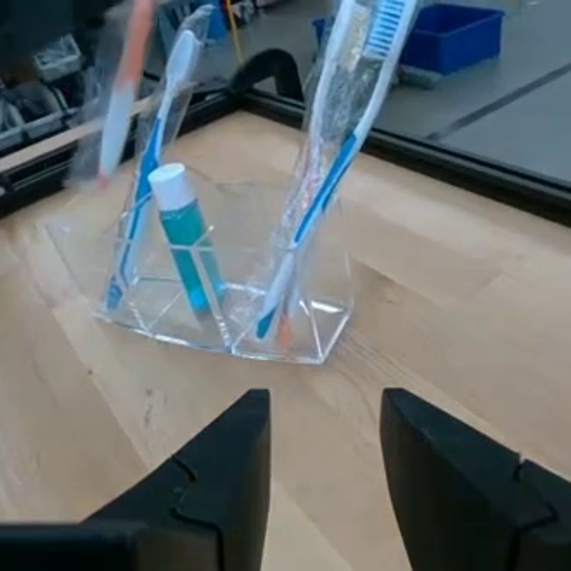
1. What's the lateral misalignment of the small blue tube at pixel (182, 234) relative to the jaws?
Left: 6.4 centimetres.
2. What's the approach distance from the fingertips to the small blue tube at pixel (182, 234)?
Around 23.4 centimetres.
